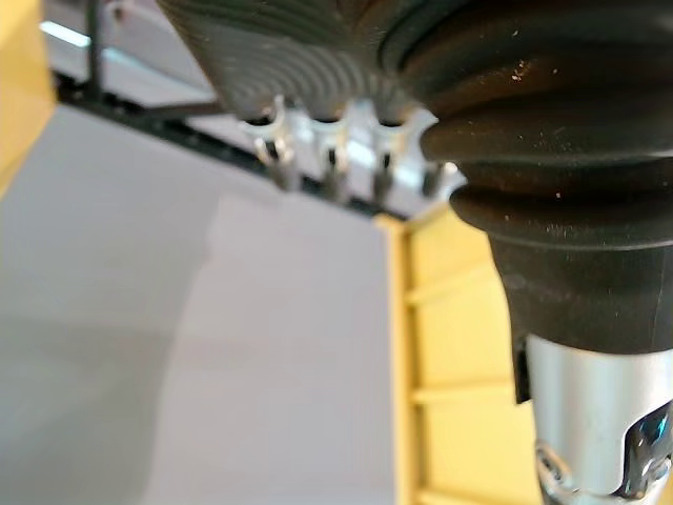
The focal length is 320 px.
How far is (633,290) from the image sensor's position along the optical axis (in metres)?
0.067

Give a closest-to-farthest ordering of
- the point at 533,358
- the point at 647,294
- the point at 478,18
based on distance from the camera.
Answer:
the point at 478,18 → the point at 647,294 → the point at 533,358

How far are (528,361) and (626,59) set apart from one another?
0.244 ft

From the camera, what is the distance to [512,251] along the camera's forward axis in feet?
0.260

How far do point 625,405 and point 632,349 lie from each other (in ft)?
0.060

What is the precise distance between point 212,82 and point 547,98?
8.5 cm

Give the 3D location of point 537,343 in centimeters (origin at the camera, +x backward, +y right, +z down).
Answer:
(-9.0, 5.4, 2.3)

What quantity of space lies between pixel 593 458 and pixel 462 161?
100 mm

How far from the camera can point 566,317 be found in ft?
0.261

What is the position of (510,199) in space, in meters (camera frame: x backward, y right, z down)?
(-0.063, 0.032, -0.012)

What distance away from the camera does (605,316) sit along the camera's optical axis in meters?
0.074

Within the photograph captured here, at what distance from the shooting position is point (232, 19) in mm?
69

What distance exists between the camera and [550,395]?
0.089 m

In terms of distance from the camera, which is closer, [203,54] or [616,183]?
[616,183]

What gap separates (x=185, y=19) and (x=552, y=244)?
0.291 feet

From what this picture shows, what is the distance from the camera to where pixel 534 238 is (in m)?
0.064

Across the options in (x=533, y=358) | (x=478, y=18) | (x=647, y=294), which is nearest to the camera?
(x=478, y=18)

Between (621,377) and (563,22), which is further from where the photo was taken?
(621,377)

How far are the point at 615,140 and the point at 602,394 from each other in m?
0.069

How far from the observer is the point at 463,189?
71mm

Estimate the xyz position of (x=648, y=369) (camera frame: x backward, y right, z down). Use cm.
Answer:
(-7.7, 7.3, 2.6)

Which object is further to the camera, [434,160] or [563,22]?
[434,160]

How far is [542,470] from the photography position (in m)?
0.111
